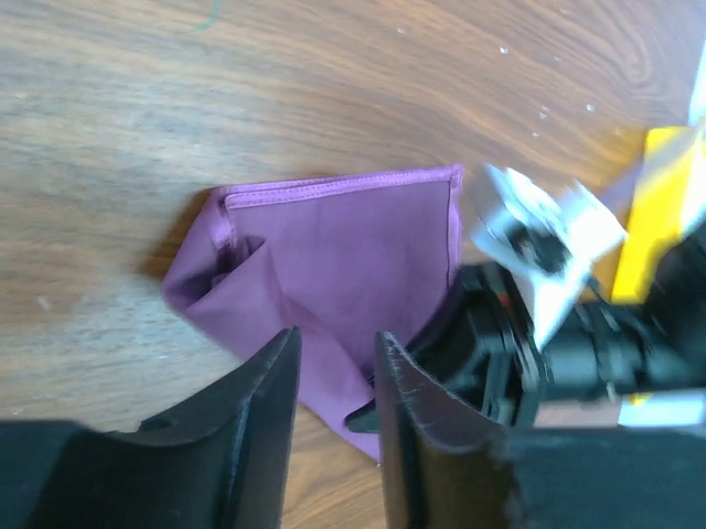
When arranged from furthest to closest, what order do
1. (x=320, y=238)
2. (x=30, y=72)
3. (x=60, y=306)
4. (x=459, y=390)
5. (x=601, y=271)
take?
1. (x=601, y=271)
2. (x=320, y=238)
3. (x=459, y=390)
4. (x=60, y=306)
5. (x=30, y=72)

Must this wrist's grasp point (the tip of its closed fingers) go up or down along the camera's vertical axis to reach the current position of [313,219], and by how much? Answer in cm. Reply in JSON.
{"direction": "up", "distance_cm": 5.2}

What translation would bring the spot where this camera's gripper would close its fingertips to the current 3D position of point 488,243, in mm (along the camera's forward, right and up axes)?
(30, 61, 35)

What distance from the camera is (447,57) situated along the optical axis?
293 millimetres

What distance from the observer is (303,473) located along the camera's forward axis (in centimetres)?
28.2

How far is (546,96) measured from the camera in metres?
0.38

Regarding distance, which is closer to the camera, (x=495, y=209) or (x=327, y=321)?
(x=495, y=209)

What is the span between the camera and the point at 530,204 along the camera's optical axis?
0.564 feet

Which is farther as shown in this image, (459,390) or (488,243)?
(459,390)

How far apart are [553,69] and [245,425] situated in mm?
417

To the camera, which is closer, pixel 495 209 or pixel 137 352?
pixel 495 209

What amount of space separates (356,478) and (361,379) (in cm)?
10.0

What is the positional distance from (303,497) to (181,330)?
0.504 feet

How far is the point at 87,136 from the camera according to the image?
170mm

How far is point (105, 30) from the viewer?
0.548ft

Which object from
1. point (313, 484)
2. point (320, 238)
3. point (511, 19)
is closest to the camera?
point (320, 238)

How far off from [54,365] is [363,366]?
6.83 inches

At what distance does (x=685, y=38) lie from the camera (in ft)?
1.91

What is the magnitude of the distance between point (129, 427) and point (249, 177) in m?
0.13

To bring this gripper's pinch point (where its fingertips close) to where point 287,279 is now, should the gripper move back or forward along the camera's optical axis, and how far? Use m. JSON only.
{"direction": "forward", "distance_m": 0.093}

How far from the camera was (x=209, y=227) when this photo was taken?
0.20m

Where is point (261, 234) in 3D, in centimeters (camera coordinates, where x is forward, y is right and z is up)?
(22.6, -5.2, 1.8)

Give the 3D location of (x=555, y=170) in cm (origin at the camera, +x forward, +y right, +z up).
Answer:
(42.0, 19.2, 9.6)

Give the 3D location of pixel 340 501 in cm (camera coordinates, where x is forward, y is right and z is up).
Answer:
(31.1, -1.5, -17.0)

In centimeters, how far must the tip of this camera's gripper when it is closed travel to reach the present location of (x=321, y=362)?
10.2

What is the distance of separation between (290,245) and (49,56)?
0.13 meters

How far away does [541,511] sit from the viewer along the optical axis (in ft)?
0.10
